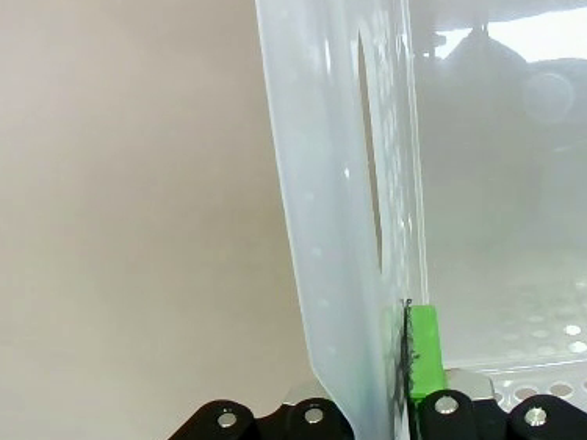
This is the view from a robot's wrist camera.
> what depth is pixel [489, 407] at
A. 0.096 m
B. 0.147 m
A.
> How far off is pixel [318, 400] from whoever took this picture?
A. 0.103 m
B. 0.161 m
A.
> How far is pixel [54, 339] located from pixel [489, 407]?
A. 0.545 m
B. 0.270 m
B.
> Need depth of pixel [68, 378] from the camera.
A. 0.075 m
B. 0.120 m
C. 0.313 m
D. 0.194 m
C.
